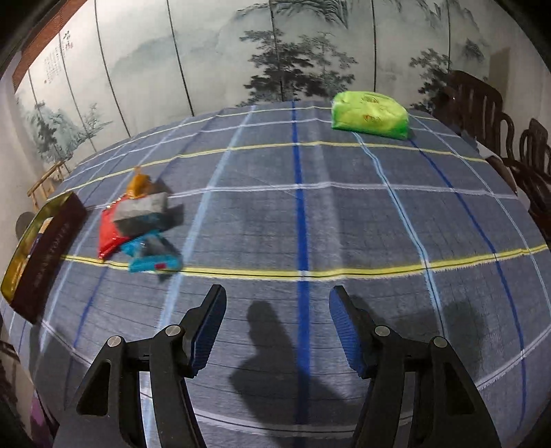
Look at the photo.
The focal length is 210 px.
Find the depth of the surface at [370, 133]. Round it. Say it as you would aloud.
Thirty-one centimetres.
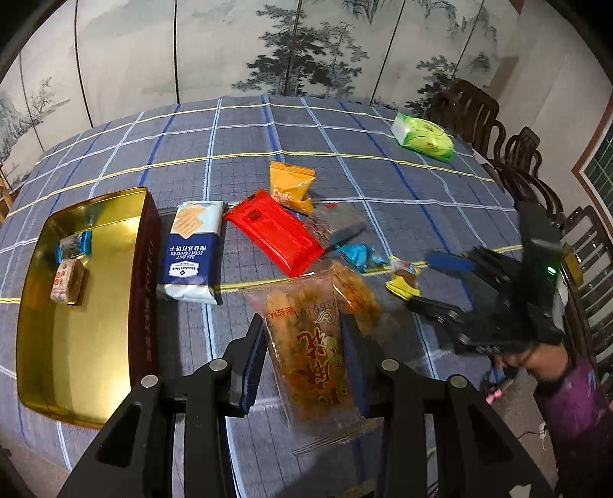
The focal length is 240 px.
Find the depth of the surface at [347, 92]. Round it. Say it as you would aloud.
Ninety-six centimetres.
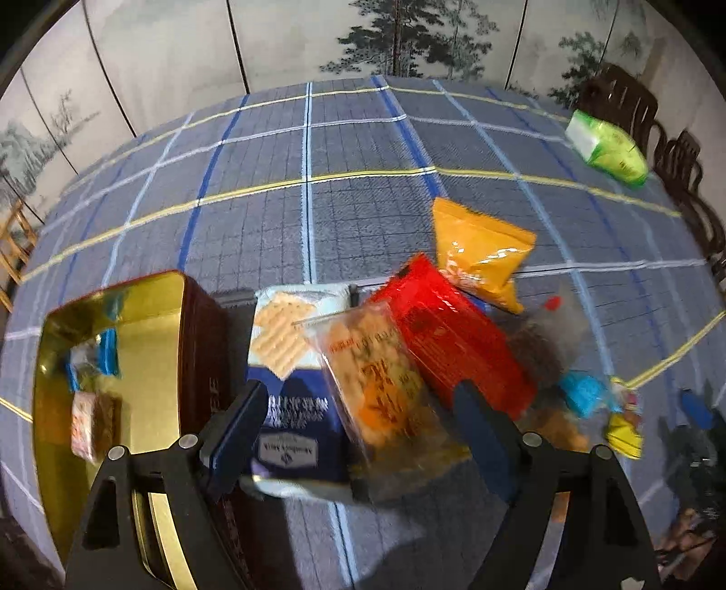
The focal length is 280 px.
Find the depth of the surface at [450, 101]. Round it. Say it as you would aloud.
Thirty centimetres.
